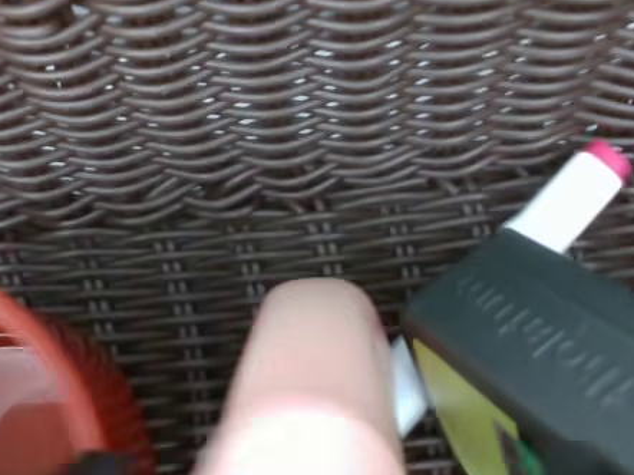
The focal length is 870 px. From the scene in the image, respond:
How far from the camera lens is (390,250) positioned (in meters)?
0.238

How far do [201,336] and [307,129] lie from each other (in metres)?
0.062

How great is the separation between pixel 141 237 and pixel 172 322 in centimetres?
2.5

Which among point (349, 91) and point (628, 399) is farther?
point (349, 91)

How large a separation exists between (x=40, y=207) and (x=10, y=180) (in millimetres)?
13

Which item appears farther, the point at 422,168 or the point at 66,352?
the point at 422,168

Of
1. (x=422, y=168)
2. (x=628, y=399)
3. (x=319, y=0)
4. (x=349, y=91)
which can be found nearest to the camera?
(x=628, y=399)

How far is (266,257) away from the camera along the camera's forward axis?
238 mm

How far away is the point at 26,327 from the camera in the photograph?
0.142 m

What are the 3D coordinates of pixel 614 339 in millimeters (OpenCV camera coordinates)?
(53, 18, 158)

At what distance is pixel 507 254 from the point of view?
0.184 metres

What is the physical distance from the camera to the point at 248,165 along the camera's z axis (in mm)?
230

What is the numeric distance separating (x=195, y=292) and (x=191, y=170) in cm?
3.3

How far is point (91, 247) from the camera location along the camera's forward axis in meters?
0.238

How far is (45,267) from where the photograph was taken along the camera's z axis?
0.237 metres

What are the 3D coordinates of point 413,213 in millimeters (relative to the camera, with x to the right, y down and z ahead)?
(27, -7, 240)

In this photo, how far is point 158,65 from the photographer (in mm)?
193

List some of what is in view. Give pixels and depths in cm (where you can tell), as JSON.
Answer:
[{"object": "bottle", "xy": [306, 445]}, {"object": "marker", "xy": [575, 193], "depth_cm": 22.1}]
